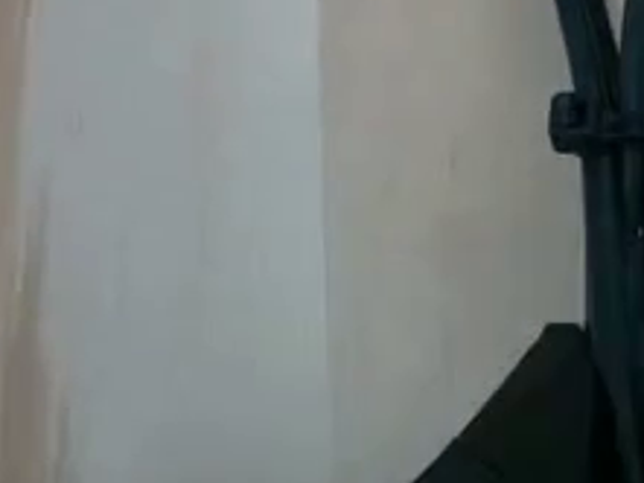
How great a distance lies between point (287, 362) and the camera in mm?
113

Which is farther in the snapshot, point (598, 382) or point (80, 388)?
point (80, 388)

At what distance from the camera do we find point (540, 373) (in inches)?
3.47

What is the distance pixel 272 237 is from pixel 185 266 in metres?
0.011

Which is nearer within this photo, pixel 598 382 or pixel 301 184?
pixel 598 382

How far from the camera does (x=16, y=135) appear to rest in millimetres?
133

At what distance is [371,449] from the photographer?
0.350 feet

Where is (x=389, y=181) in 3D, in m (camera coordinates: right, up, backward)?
(0.008, 0.007, -0.114)

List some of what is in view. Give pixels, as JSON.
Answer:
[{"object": "black USB-C cable", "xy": [619, 106]}]

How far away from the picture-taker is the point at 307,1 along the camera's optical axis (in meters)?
0.124

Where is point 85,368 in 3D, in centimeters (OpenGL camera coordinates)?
(-2.6, -1.5, -12.1)

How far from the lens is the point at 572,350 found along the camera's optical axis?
92 millimetres

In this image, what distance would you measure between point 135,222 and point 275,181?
0.018 meters

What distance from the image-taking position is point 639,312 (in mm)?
87

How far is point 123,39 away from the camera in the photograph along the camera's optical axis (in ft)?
0.432

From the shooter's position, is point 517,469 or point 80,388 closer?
point 517,469

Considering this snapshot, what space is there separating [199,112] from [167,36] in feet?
0.040

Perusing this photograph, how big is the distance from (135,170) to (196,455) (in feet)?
0.119
